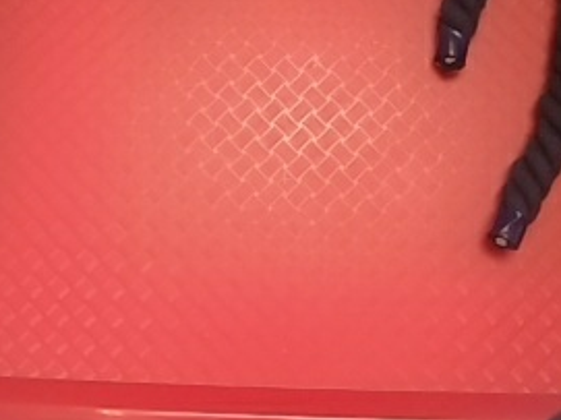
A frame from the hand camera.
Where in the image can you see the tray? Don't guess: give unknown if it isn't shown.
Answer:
(x=234, y=346)
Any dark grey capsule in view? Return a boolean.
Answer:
false
